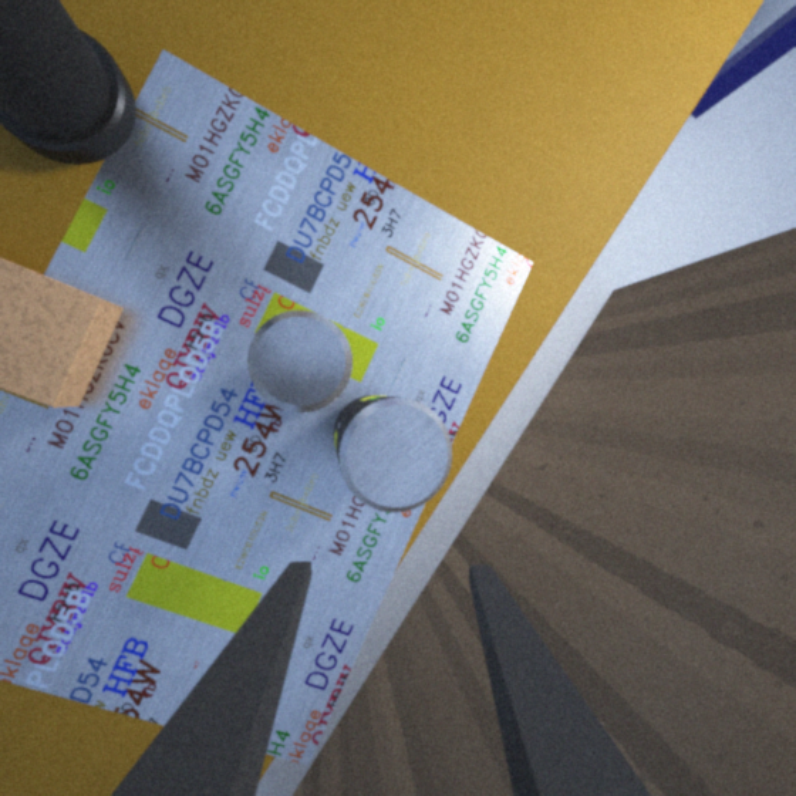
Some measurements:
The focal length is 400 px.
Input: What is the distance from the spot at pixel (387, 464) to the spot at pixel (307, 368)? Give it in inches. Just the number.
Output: 2.7
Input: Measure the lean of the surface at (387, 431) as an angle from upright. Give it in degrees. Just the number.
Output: 90
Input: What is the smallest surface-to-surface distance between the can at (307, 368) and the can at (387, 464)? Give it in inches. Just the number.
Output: 0.6
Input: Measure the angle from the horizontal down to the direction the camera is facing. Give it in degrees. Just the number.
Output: 79
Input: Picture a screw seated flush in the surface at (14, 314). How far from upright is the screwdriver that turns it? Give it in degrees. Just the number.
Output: 0
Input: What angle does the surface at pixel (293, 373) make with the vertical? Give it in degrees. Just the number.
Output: 90
